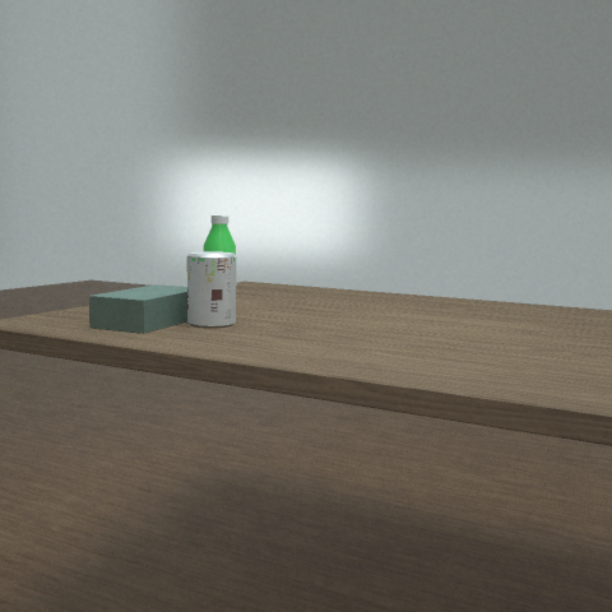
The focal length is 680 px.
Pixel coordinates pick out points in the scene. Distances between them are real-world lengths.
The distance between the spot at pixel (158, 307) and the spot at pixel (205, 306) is 6.8 centimeters.
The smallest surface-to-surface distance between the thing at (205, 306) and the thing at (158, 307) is 0.7 centimeters.
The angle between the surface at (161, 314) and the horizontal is 90°.
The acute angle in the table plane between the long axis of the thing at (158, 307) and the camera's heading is 21°.
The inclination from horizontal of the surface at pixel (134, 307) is 90°.
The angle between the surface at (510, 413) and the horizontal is 90°.
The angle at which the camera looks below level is 8°.
